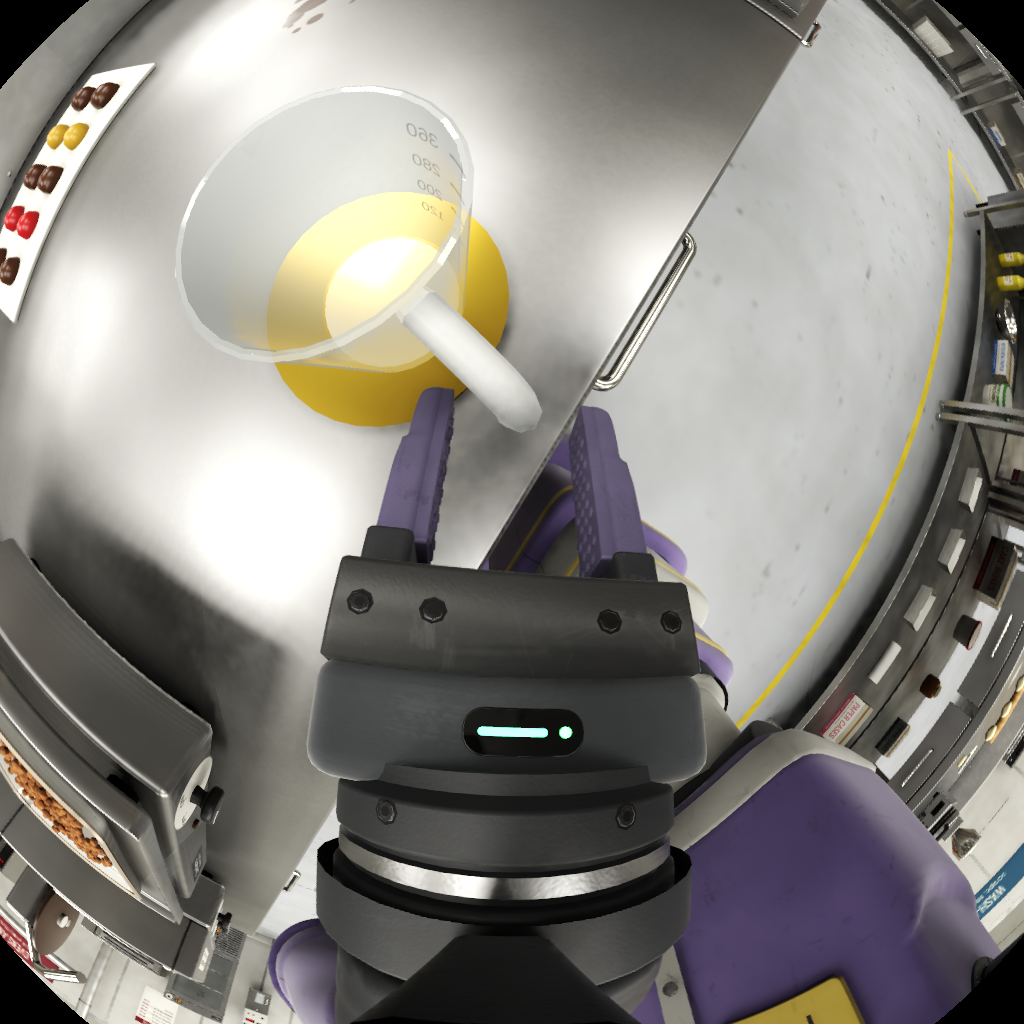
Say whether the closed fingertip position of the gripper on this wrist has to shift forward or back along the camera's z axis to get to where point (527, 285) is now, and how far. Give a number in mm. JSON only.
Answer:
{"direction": "forward", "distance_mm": 42}

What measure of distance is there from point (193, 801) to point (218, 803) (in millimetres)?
22

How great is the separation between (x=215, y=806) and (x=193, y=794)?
21 mm

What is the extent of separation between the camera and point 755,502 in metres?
1.138

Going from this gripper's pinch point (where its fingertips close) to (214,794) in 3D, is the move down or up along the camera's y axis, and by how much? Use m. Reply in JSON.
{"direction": "down", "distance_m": 0.239}

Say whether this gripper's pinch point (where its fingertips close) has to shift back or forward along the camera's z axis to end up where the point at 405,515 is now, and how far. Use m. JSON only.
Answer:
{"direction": "back", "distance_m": 0.039}

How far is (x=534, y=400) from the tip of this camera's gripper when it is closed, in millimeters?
35

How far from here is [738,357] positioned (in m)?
1.017

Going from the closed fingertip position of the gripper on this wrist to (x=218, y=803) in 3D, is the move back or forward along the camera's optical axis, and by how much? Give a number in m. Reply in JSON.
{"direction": "forward", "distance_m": 0.056}

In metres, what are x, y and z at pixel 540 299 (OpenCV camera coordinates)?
(0.013, -0.100, 0.171)

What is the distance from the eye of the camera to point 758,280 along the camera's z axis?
955mm

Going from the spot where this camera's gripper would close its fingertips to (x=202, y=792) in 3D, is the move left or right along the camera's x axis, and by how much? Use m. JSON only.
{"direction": "left", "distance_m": 0.234}

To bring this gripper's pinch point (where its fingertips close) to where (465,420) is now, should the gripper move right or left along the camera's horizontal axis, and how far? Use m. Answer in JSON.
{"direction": "left", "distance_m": 0.023}

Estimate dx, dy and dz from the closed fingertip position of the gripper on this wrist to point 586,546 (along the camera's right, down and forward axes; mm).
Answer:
(18, 40, -26)

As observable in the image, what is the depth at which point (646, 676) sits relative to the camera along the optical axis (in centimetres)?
6.4

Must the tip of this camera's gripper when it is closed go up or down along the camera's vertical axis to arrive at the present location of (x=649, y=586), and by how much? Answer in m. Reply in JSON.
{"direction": "down", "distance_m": 0.046}

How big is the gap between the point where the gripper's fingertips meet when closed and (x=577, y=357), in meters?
0.074

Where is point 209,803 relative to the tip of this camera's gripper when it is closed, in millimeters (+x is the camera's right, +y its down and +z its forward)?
(-220, 242, 48)

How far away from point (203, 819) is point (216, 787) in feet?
0.099

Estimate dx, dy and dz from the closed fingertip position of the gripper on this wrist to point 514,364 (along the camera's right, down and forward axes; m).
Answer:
(0.000, -0.037, 0.051)
